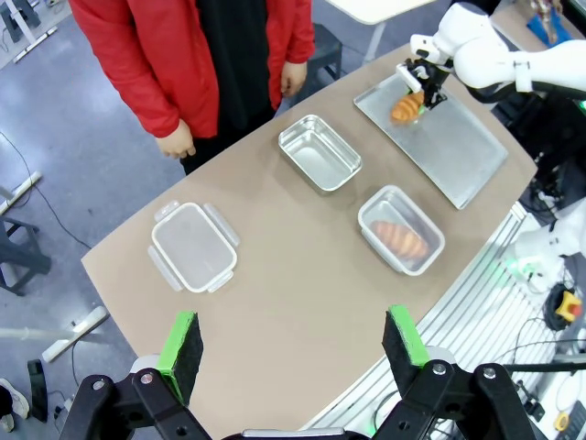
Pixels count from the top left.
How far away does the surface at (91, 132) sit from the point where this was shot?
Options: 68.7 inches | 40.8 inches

68.7 inches

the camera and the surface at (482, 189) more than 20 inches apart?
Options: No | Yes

Yes

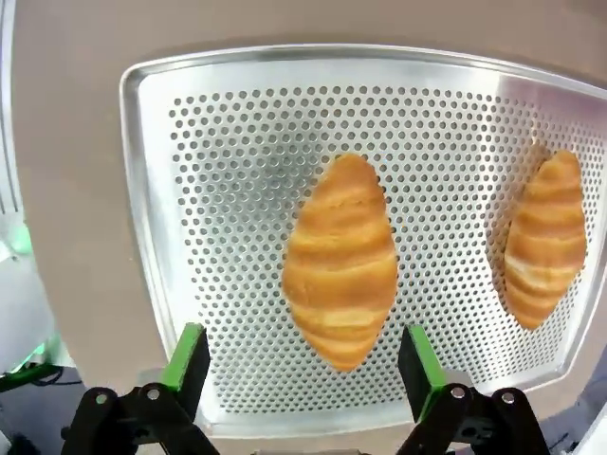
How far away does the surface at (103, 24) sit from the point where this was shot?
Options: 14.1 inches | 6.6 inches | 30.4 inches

6.6 inches

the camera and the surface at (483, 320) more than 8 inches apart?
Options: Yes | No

Yes

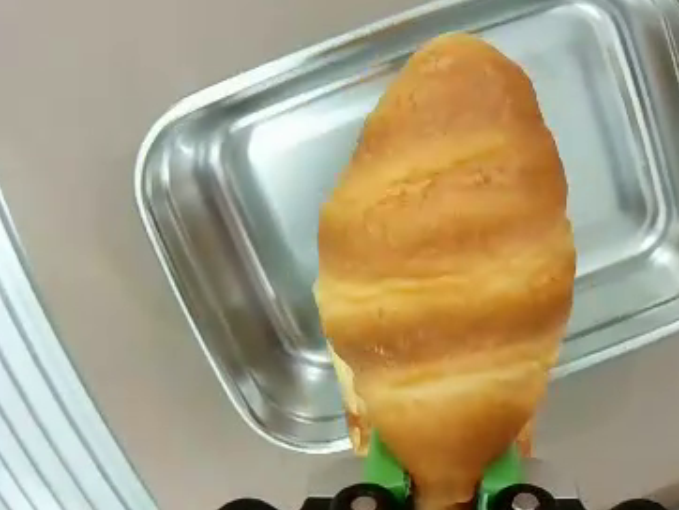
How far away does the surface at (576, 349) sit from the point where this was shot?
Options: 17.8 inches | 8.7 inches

8.7 inches

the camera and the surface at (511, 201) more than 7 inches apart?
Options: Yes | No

No

